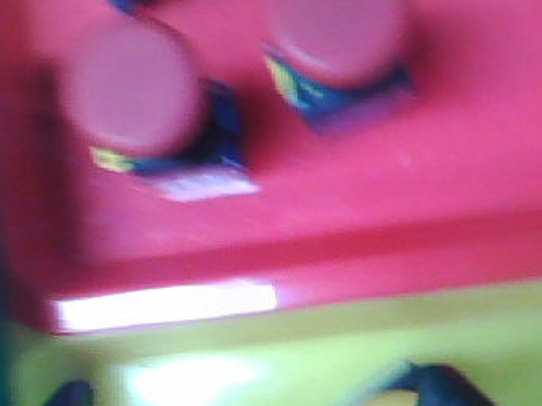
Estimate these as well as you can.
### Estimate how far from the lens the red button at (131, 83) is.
About 21.4 cm.

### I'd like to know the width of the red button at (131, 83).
About 3.9 cm.

